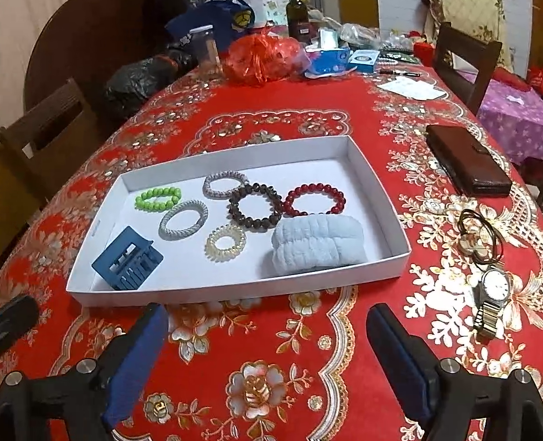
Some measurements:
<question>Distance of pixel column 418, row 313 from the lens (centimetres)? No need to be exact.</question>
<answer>21</answer>
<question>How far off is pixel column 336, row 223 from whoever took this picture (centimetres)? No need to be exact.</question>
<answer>23</answer>
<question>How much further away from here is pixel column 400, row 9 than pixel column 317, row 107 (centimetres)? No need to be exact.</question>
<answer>138</answer>
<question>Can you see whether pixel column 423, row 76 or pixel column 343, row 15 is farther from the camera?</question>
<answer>pixel column 343, row 15</answer>
